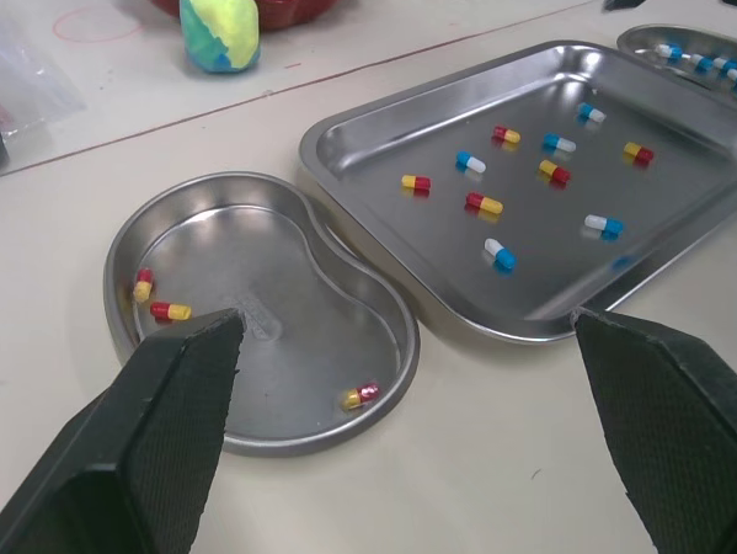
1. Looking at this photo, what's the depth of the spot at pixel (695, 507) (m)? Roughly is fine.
About 0.07 metres
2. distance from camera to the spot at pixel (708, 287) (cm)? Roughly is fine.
About 26 centimetres
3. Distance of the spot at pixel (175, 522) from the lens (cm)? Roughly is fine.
About 7 centimetres
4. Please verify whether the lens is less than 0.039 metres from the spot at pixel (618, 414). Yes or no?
No
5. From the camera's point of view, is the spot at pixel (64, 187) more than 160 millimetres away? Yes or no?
Yes
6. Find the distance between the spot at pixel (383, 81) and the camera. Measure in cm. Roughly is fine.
About 41 centimetres
